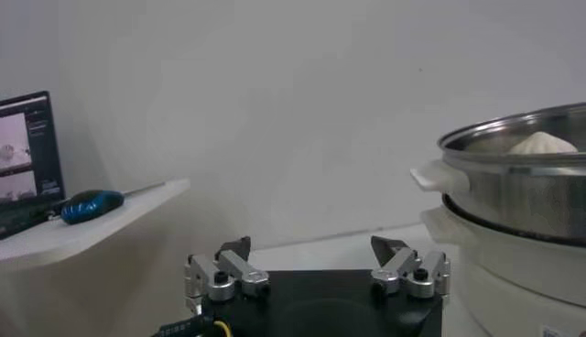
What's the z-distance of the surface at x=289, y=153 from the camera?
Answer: 0.668 m
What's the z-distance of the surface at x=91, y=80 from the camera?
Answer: 0.690 m
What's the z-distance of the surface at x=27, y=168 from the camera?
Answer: 0.653 m
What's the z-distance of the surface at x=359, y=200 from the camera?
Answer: 0.672 m
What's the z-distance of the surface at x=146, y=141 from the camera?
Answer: 0.703 m
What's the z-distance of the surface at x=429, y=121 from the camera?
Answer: 0.617 m
